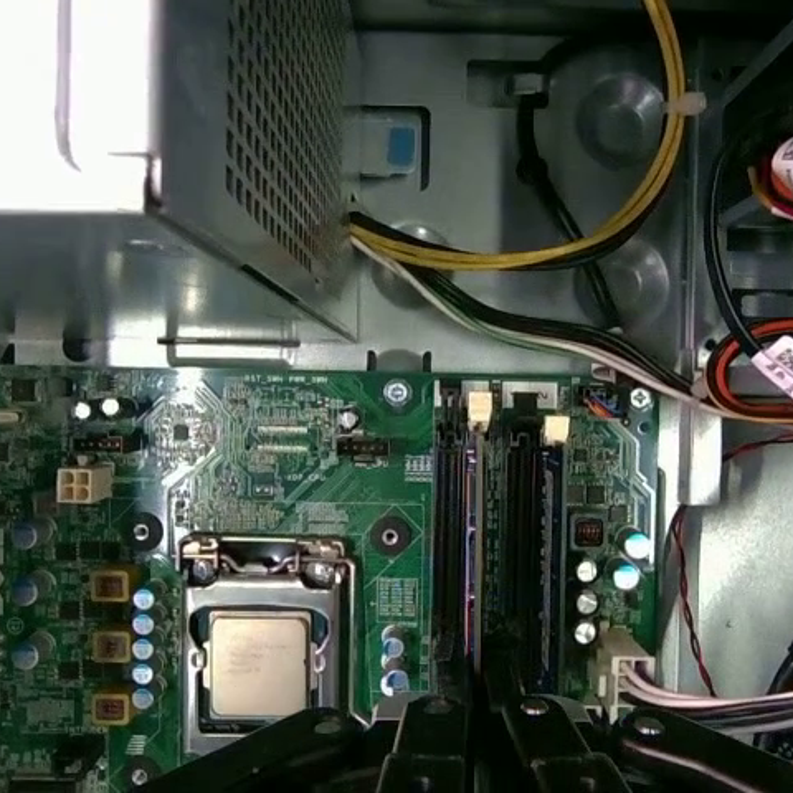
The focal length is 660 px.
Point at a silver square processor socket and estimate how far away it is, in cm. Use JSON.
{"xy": [256, 676], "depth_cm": 19.2}
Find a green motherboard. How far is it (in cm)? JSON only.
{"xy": [161, 562], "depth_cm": 19.6}
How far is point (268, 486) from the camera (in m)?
0.20
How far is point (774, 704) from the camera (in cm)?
14.8
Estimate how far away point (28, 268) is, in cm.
8.2
